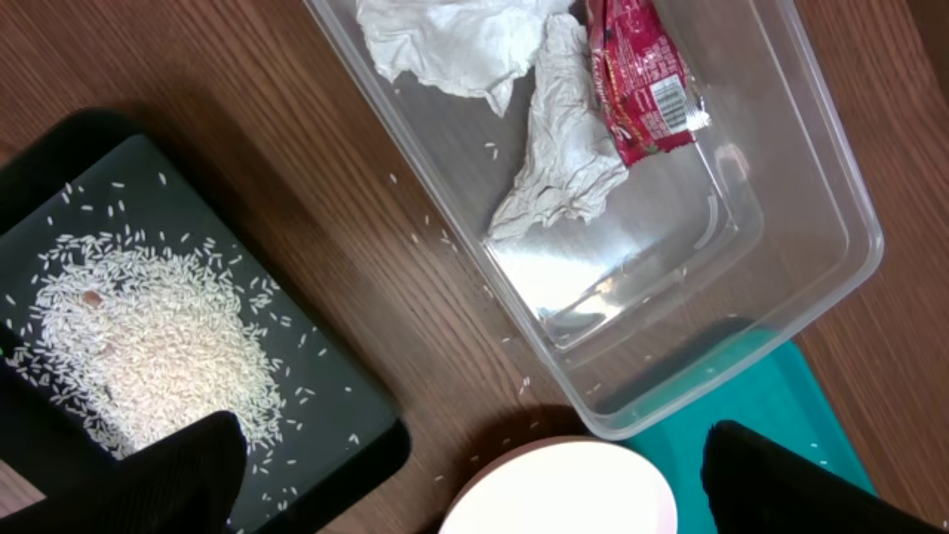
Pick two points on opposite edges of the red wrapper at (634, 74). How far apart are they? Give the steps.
Physical size ~ 5.4 cm
Endpoints: (596, 86), (681, 60)
Size in the image = sqrt((681 - 596)**2 + (86 - 60)**2) = 89 px
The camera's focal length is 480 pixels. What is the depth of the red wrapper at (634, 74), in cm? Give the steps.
Depth = focal length * physical size / size in the image = 480 * 5.4 / 89 = 29.1 cm
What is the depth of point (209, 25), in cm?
28.0
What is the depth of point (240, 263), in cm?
30.5
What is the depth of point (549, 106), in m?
0.29
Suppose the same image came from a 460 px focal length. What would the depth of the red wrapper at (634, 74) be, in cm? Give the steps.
Depth = focal length * physical size / size in the image = 460 * 5.4 / 89 = 27.9 cm
